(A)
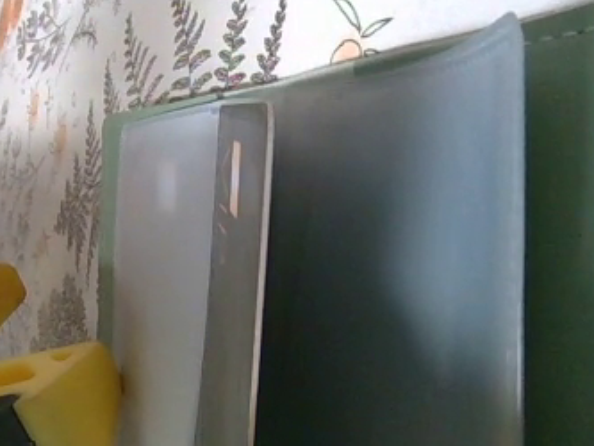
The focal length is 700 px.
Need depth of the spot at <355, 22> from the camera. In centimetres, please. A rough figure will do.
12 cm
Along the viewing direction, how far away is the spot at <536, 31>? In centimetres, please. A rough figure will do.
9 cm
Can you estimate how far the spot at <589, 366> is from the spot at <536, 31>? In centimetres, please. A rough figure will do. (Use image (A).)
4 cm
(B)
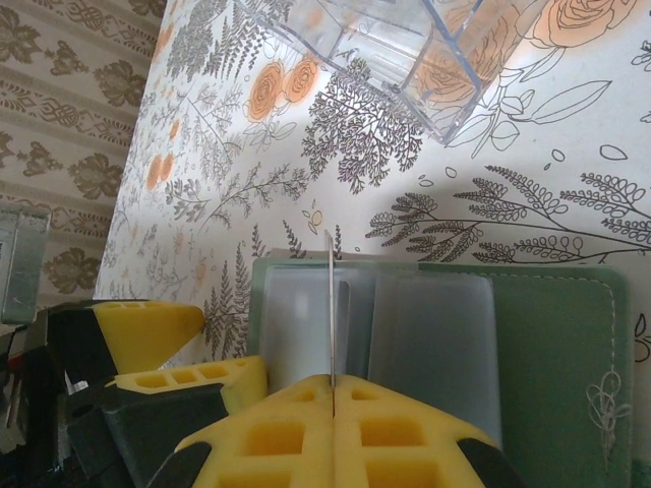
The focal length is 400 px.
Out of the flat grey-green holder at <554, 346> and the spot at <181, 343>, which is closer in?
The flat grey-green holder at <554, 346>
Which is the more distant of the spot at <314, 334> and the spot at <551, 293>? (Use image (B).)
The spot at <314, 334>
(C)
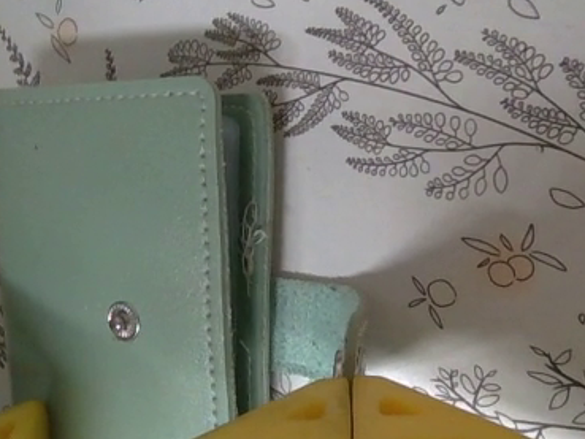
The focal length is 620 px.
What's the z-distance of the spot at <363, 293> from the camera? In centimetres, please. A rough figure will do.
13 cm
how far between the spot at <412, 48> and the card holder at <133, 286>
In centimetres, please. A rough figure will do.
8 cm
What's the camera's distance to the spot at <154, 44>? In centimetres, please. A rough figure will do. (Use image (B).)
60 cm
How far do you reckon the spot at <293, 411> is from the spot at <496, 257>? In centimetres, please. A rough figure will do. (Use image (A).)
5 cm
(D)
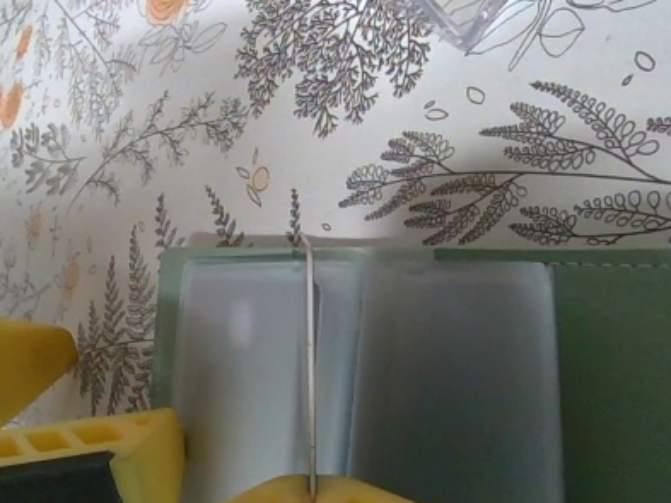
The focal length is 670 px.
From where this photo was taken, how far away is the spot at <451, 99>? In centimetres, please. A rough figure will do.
15 cm
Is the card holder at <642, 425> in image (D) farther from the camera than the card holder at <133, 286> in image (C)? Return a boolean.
False
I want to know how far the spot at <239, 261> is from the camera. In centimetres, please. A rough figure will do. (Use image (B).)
24 cm
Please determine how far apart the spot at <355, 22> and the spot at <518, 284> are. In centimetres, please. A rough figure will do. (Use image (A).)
6 cm
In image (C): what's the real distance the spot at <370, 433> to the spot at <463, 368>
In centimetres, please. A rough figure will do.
6 cm
